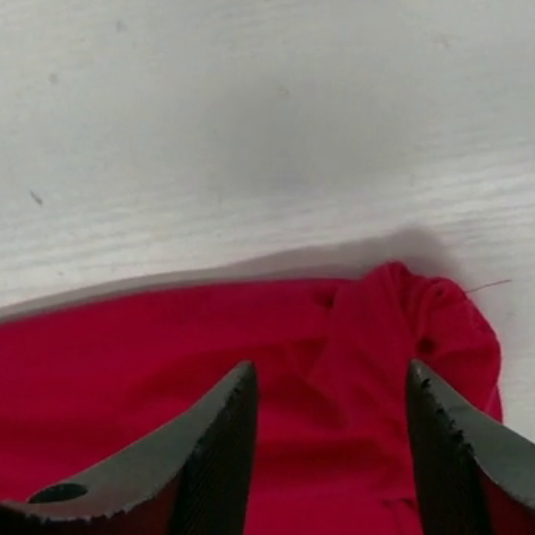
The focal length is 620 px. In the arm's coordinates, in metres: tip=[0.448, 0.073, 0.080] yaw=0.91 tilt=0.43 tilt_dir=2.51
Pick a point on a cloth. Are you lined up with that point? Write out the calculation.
Cloth: at (5, 408)
Spot straight below the gripper: (337, 248)
Offset right in the image ≈ -0.125 m
Offset up in the image ≈ -0.061 m
Image right, in the arm's axes = (cos(yaw), sin(yaw)) = (cos(0.91), sin(0.91)) = (0.614, 0.790)
Image up, in the arm's axes = (-sin(yaw), cos(yaw)) = (-0.790, 0.614)
Move = offset right × image right + offset up × image up = -0.125 × (0.614, 0.790) + (-0.061) × (-0.790, 0.614) = (-0.029, -0.136) m
New position = tip + move = (0.448, 0.073) + (-0.029, -0.136) = (0.419, -0.063) m
Distance to move = √((-0.029)² + (-0.136)²) = 0.139 m
Lined up (within 0.02 m)? 0.139 ≥ 0.02, so no
